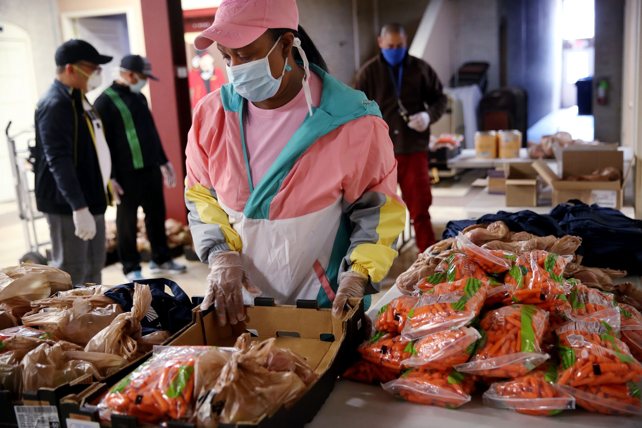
- Tell me which of the bag of baby carrots near x=157, y=387 and the clear plastic glove near x=227, y=287 sits nearer to the lens.
- The bag of baby carrots
- For a two-finger grasp, how wide is the clear plastic glove near x=227, y=287? Measure in centimeters.
- 12 cm
- Give me the depth of the cardboard box near x=585, y=167. Measure in centimeters.
- 379 cm
- Depth reading at the blue surgical mask near x=255, y=78? Measure in centimeters.
- 198 cm
- So how far is the bag of baby carrots near x=157, y=387 from the blue surgical mask near x=255, y=78? Measure in centimeters.
- 80 cm
